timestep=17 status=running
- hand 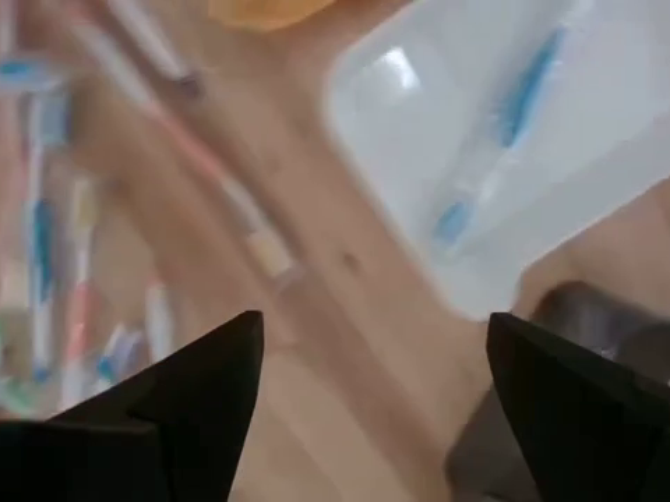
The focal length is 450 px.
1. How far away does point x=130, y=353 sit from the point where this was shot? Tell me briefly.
11.6 in, roughly.
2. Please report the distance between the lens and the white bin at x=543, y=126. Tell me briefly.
That's 10.3 in.
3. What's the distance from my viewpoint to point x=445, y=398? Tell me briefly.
Roughly 12.6 in.
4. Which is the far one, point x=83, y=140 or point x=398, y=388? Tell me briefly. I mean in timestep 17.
I'd go with point x=398, y=388.
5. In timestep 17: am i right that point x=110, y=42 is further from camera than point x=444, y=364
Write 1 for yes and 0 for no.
0
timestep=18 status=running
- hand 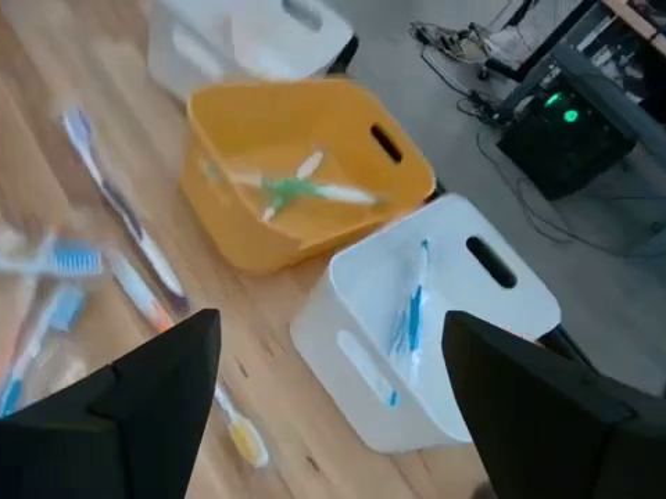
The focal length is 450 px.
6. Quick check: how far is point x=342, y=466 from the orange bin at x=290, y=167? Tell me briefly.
Roughly 10.6 in in a straight line.
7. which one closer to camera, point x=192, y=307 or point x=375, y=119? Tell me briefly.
It looks like point x=192, y=307 is nearer.
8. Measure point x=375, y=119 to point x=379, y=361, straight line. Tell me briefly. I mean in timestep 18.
About 9.9 in apart.
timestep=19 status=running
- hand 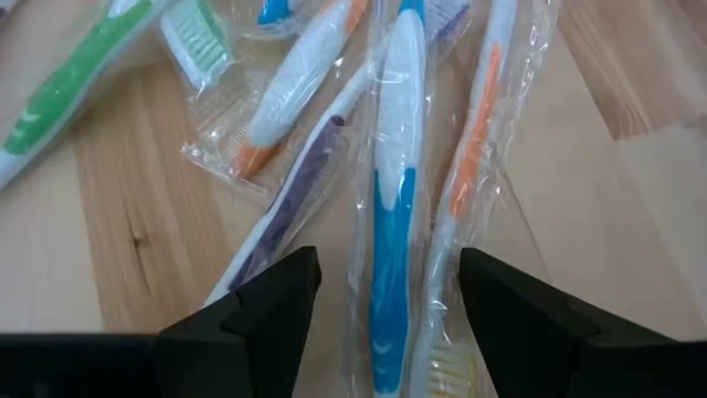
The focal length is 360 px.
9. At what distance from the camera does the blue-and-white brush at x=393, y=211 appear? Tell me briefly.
Roughly 3.9 in from the viewpoint.
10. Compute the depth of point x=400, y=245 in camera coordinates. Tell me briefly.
The depth is 3.9 in.
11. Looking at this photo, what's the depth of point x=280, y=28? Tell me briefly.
Approximately 4.5 in.
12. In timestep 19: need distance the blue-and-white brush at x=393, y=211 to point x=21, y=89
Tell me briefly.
Around 4.8 in.
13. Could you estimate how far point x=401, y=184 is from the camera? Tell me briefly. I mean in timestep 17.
I'd say 10.8 in.
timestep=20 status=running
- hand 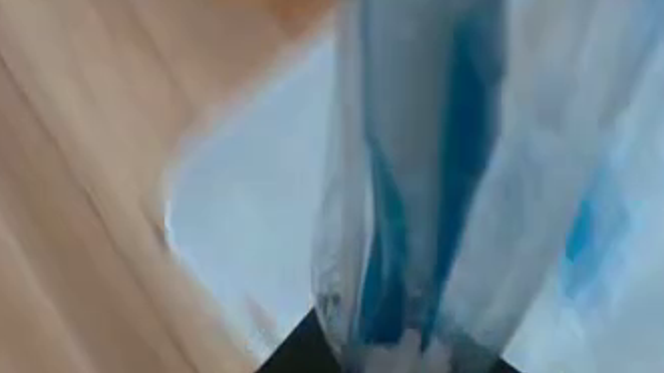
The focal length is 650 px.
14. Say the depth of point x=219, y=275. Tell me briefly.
That's 7.5 in.
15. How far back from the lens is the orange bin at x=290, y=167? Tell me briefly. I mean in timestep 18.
The depth is 17.4 in.
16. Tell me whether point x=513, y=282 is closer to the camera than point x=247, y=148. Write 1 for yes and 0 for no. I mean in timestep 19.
1
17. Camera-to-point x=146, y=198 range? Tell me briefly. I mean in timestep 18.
About 13.5 in.
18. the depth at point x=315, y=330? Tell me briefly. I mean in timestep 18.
Point x=315, y=330 sits about 12.4 in away.
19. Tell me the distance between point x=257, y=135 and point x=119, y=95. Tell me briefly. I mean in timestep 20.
It's about 3.0 in.
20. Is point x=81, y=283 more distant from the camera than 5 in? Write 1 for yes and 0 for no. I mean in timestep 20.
1
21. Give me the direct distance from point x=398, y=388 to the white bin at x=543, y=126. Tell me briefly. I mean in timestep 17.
About 7.6 in, straight-line.
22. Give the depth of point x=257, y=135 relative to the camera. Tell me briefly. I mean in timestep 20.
Point x=257, y=135 sits about 7.9 in away.
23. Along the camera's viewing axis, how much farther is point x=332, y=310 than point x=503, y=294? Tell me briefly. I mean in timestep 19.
Close to 1.0 in.
